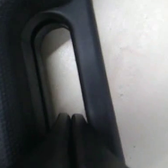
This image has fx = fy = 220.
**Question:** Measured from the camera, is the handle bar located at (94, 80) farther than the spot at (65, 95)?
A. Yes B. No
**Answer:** B

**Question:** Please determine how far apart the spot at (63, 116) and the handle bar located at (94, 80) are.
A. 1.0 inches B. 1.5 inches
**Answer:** A

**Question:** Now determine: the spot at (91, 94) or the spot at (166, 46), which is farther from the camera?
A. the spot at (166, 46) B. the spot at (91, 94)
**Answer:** A

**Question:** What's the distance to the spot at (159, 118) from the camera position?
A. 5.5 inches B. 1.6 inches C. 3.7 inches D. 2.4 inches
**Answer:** A

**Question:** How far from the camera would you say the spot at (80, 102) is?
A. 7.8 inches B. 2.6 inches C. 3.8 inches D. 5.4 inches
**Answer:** D

